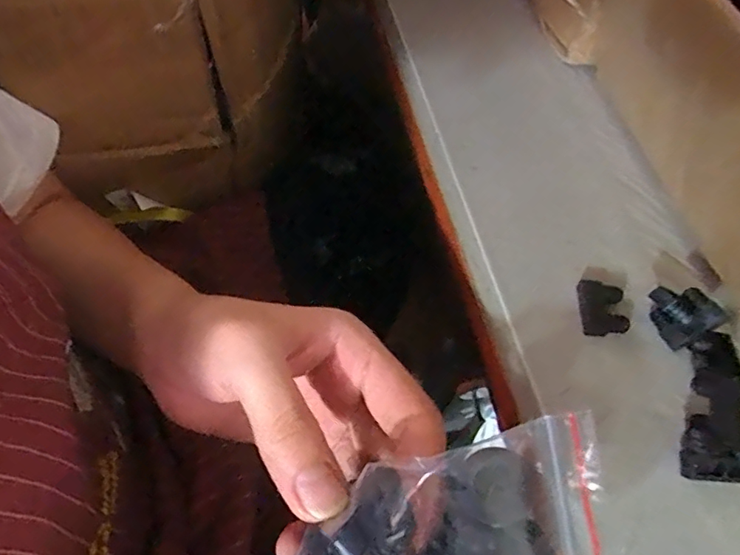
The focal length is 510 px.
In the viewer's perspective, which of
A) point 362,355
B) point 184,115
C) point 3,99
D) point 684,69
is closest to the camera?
point 362,355

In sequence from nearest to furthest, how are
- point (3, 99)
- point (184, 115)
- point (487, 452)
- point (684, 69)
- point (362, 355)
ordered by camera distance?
point (487, 452)
point (362, 355)
point (684, 69)
point (3, 99)
point (184, 115)

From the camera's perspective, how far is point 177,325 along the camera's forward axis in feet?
0.653

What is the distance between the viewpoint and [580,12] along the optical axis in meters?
0.319

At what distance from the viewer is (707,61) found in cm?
20.3

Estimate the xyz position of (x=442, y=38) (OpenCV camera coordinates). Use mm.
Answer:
(73, -243, 512)

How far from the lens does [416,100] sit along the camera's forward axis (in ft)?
1.060

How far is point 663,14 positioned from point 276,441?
0.819 feet

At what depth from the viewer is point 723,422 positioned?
19.9cm

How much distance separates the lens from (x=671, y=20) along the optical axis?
227 mm

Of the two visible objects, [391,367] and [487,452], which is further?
[391,367]

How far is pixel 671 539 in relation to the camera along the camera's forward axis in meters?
0.186

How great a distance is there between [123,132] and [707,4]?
34.1cm

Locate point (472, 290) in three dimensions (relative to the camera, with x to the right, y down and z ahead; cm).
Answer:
(5.2, 0.7, 26.0)

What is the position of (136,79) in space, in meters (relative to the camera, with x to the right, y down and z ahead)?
(-0.155, -0.132, 0.336)

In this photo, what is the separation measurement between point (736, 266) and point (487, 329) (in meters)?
0.113

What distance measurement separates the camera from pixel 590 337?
22.6 cm

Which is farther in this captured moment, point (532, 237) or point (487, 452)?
point (532, 237)

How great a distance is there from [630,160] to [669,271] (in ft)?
0.243

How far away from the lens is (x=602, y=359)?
22.2 centimetres

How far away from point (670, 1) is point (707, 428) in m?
0.180

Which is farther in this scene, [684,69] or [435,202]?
[435,202]

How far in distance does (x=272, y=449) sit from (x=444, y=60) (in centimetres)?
44.7
